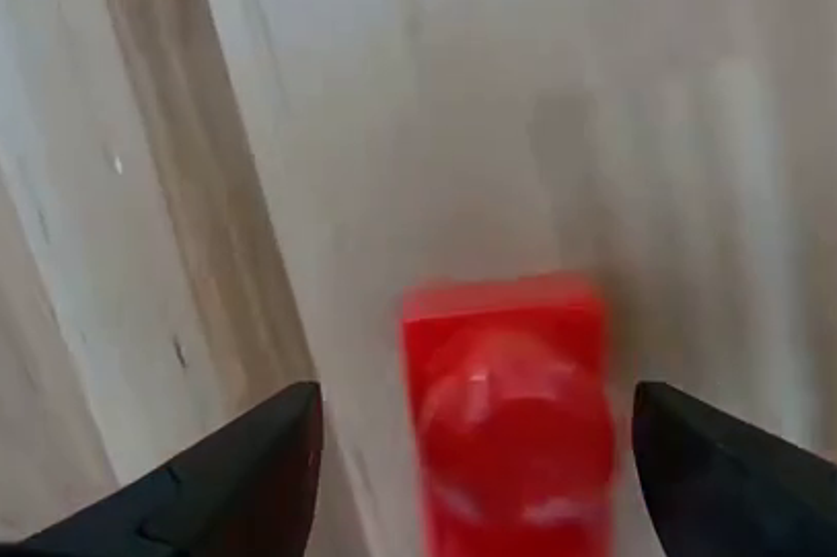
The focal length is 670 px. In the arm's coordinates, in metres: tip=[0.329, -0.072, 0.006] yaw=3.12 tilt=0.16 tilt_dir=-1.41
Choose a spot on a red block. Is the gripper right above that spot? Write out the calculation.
Red block: pixel (508, 463)
Going straight down, the gripper lands at: (485, 415)
Error right in the image ~ 0.003 m
Error up in the image ~ -0.004 m
Image right, in the arm's axes = (cos(yaw), sin(yaw)) = (cos(3.12), sin(3.12)) = (-1.000, 0.022)
Image up, in the arm's axes = (-sin(yaw), cos(yaw)) = (-0.022, -1.000)
Move = error right * image right + error up * image up = 0.003 * (-1.000, 0.022) + (-0.004) * (-0.022, -1.000) = (-0.003, 0.004) m
Goal = tip + move = (0.329, -0.072) + (-0.003, 0.004) = (0.326, -0.068) m
Distance to move = sqrt((-0.003)**2 + 0.004**2) = 0.005 m
Lined up (within 0.02 m)? 0.005 < 0.02, so yes
